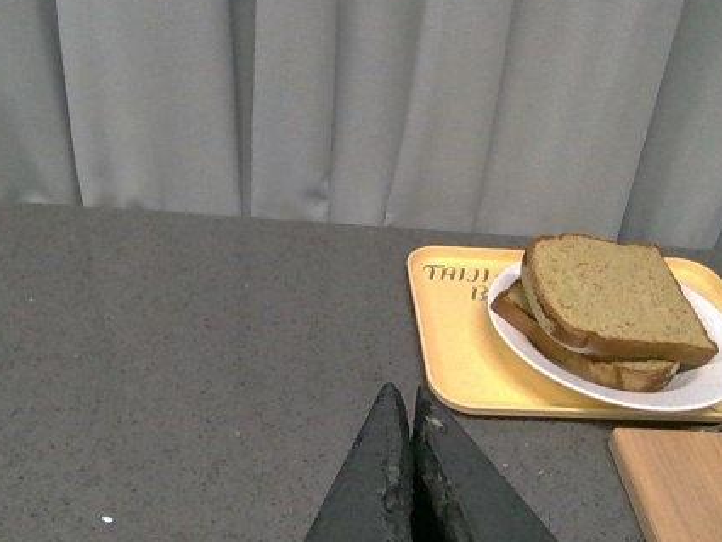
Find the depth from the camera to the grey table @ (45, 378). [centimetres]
approx. 49.5cm
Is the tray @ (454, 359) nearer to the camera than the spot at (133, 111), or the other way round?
the tray @ (454, 359)
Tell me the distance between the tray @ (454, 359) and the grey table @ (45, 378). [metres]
approx. 0.317m
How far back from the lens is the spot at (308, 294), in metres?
approx. 0.620m
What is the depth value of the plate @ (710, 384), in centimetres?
approx. 51.4cm
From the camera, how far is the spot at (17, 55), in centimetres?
approx. 63.7cm
